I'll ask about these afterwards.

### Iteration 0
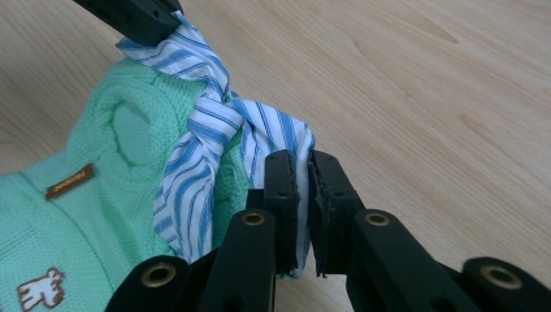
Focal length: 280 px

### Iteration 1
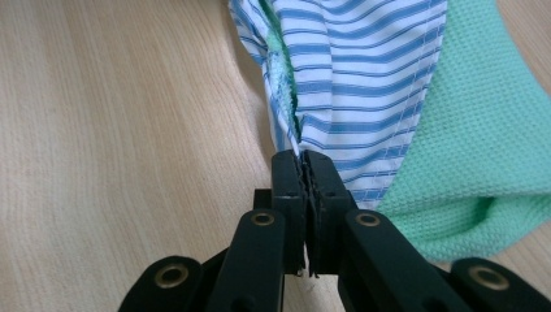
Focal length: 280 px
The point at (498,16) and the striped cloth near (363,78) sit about three inches from each other.
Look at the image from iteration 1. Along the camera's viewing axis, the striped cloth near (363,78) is five inches out.
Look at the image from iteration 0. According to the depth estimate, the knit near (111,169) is six inches from the camera.
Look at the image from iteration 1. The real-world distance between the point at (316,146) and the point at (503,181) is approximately three inches.
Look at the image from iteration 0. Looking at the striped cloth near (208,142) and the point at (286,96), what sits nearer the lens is the striped cloth near (208,142).
